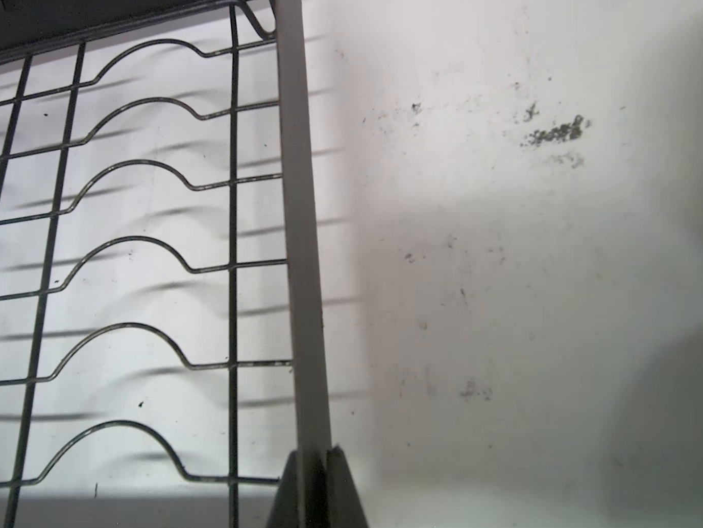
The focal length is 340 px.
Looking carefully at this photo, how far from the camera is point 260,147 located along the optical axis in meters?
0.17

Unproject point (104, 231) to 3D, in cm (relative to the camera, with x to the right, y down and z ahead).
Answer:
(-11.9, -1.5, 15.5)

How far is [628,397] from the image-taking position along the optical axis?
0.14 meters

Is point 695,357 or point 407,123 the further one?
point 407,123

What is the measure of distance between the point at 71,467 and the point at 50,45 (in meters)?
0.21

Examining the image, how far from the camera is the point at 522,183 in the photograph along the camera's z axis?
16.2 centimetres

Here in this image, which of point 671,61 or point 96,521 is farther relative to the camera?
point 671,61

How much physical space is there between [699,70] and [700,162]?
44 millimetres

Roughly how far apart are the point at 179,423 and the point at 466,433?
11.5 centimetres

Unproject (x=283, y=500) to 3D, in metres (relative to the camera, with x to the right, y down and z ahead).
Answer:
(-0.015, 0.047, 0.072)

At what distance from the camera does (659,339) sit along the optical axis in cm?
14.0

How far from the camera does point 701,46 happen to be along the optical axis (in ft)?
0.57

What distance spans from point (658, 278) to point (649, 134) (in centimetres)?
6.1

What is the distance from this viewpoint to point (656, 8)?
0.18 metres

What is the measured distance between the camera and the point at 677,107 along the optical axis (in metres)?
0.17

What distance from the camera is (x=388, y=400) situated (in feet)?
0.46

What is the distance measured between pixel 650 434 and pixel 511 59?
0.16m

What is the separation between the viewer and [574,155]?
164mm

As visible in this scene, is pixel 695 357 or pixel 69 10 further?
pixel 69 10

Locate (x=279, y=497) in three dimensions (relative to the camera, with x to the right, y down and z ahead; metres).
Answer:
(-0.016, 0.047, 0.073)
